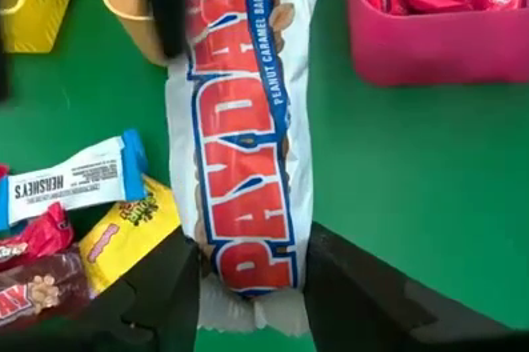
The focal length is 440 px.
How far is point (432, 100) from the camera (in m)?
0.257
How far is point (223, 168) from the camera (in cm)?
9.4
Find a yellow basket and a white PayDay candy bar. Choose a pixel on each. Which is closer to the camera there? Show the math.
Yellow basket: at (29, 20), depth ≈ 28.1 cm
White PayDay candy bar: at (237, 80), depth ≈ 9.3 cm
Comparison: 9.3 < 28.1
Answer: white PayDay candy bar
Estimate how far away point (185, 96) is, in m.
0.096
